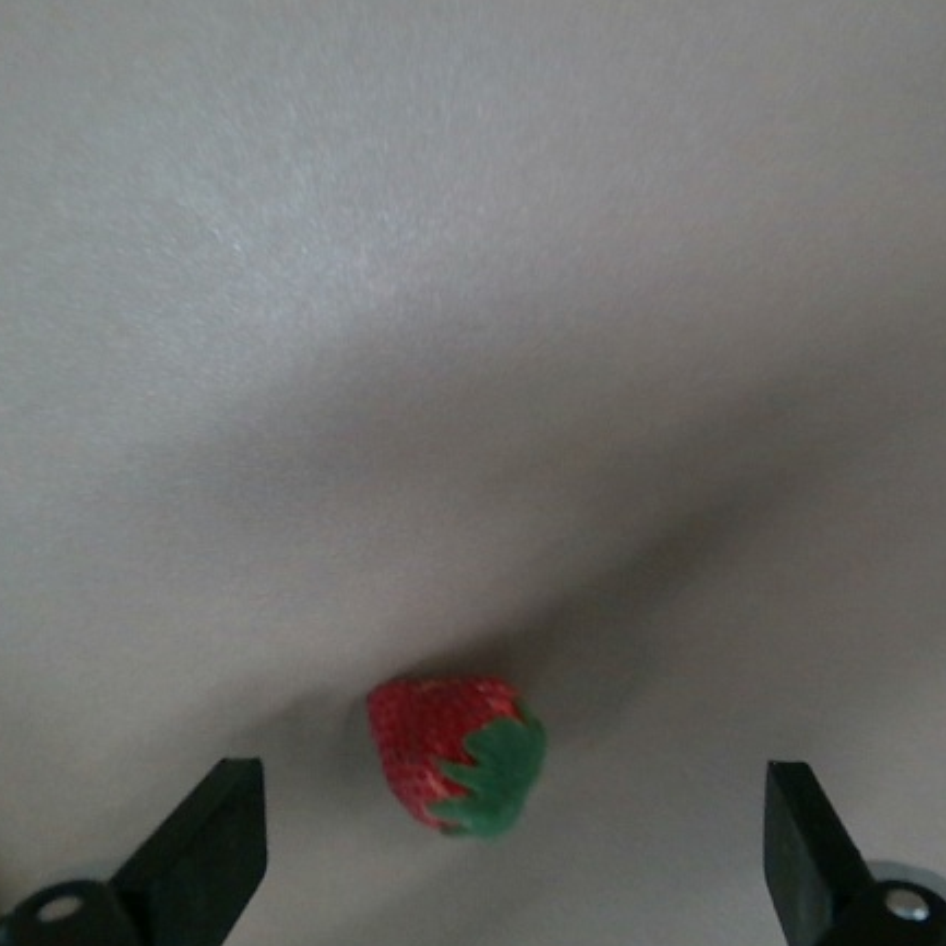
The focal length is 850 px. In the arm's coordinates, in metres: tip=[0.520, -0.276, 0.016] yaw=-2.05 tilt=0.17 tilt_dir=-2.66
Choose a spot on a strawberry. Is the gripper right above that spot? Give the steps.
Strawberry: pixel (459, 743)
Spot straight below the gripper: (516, 777)
Offset right in the picture ≈ -0.010 m
Offset up in the picture ≈ 0.007 m
Picture right, in the arm's axes = (cos(yaw), sin(yaw)) = (cos(-2.05), sin(-2.05)) = (-0.461, -0.887)
Picture up, in the arm's axes = (-sin(yaw), cos(yaw)) = (0.887, -0.461)
Move = offset right × picture right + offset up × picture up = -0.010 × (-0.461, -0.887) + 0.007 × (0.887, -0.461) = (0.011, 0.006) m
Goal = tip + move = (0.520, -0.276) + (0.011, 0.006) = (0.531, -0.270) m
Distance to move = √(0.011² + 0.006²) = 0.013 m
Lined up (within 0.02 m)? 0.013 < 0.02, so yes
